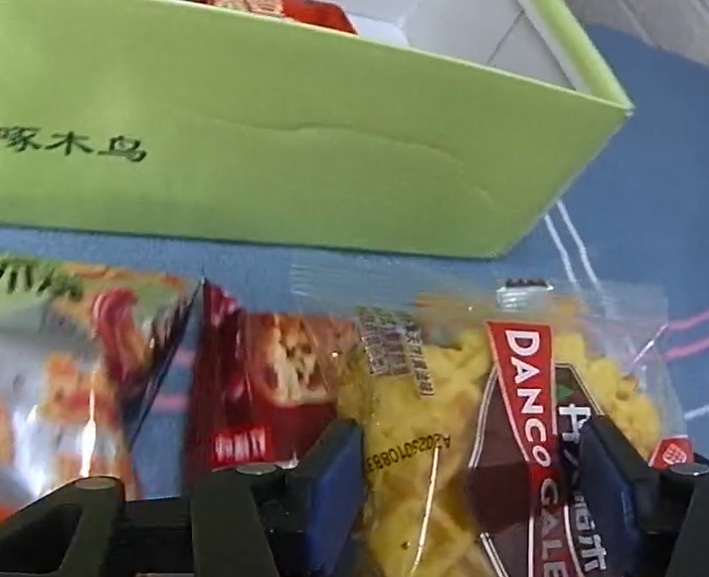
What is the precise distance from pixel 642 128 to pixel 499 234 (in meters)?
0.21

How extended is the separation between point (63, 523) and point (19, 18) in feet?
0.41

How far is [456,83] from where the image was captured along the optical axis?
0.21 m

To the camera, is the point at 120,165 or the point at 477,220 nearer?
the point at 120,165

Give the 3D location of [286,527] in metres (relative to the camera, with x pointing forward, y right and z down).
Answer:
(0.100, -0.010, 0.033)

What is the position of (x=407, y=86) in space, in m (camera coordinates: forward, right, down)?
(0.210, 0.014, -0.059)

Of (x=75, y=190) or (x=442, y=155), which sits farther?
(x=442, y=155)

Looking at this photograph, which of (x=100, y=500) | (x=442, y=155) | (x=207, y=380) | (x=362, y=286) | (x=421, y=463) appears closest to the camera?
(x=100, y=500)

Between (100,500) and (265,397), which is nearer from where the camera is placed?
(100,500)

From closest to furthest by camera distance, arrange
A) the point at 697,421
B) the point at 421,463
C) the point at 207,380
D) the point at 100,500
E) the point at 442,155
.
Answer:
the point at 100,500
the point at 421,463
the point at 207,380
the point at 442,155
the point at 697,421

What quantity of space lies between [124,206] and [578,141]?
15.3cm

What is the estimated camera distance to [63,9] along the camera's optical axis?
0.16m

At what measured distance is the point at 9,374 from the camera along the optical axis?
0.486 feet

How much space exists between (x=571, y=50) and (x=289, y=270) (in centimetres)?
13.3

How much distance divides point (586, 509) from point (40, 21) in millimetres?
167

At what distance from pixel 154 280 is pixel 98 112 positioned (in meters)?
0.05

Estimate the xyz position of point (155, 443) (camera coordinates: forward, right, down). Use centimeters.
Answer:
(20.2, -5.7, 4.3)

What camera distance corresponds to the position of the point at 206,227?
242mm

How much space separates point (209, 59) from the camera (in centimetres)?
18.7

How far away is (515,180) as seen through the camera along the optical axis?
0.26m

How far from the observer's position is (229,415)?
19.4 centimetres

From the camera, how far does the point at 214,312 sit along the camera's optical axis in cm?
21.0

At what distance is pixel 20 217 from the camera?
0.22 metres
